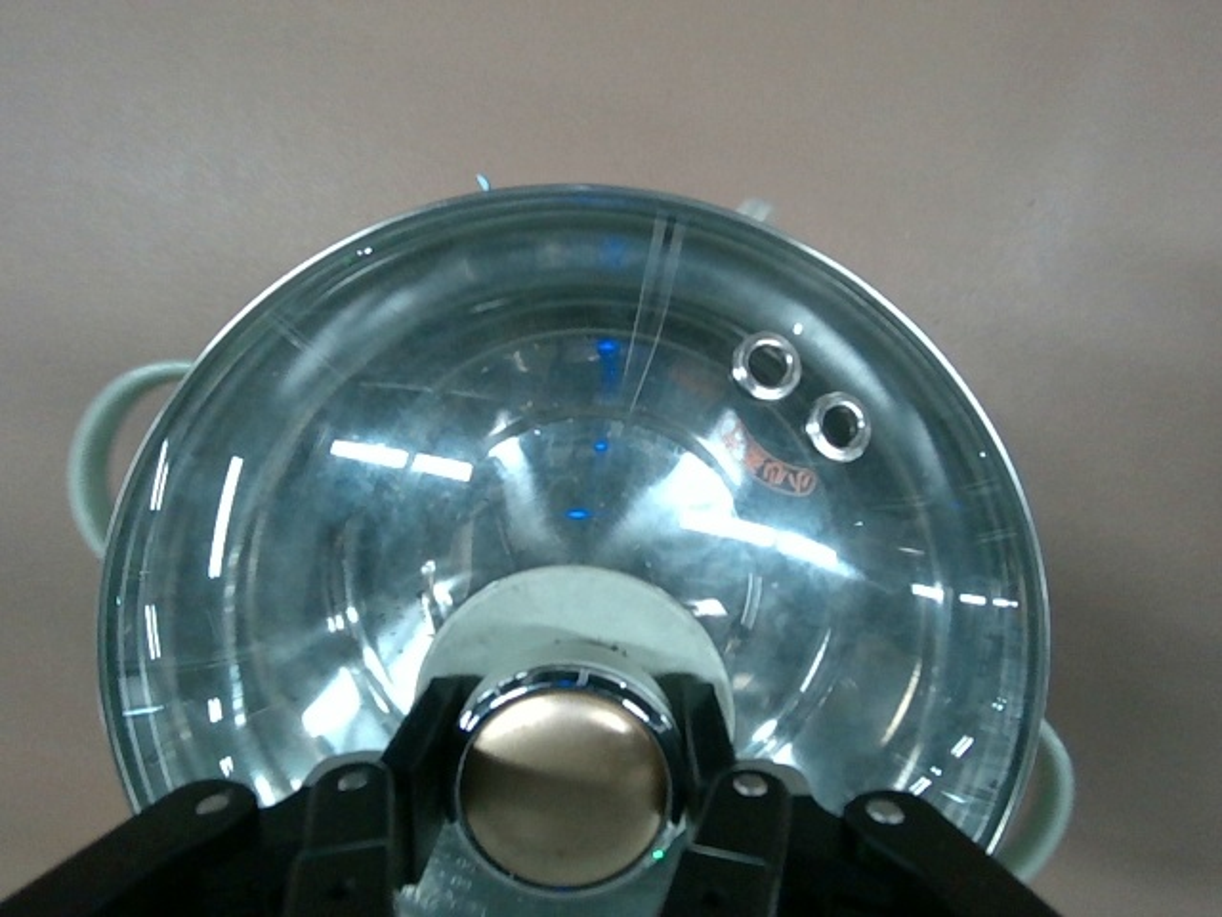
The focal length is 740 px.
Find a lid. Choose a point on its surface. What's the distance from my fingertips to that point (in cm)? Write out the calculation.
Where the fingertips would meet: at (570, 746), depth ~ 16.4 cm
Lid: at (520, 381), depth ~ 20.2 cm
Ahead = object depth - fingertip depth = 20.2 - 16.4 = 3.8 cm
Right of the fingertips ~ -1.6 cm
Down from the fingertips ~ -8.6 cm
Distance = sqrt(ahead**2 + right**2 + down**2) = sqrt(3.8**2 + (-1.6)**2 + (-8.6)**2) = 9.5 cm
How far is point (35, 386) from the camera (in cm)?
31.7
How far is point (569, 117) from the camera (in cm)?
29.9
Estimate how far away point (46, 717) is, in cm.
33.7
